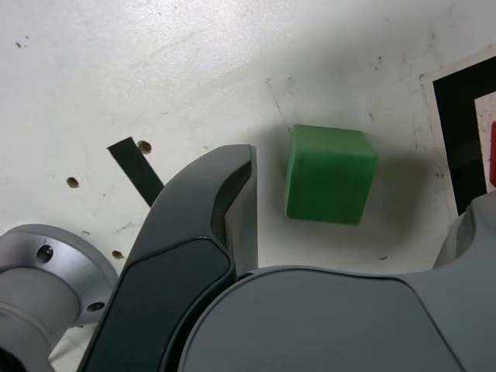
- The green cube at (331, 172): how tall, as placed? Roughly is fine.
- approximately 0.04 meters
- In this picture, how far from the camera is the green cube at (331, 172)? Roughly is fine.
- approximately 0.15 meters
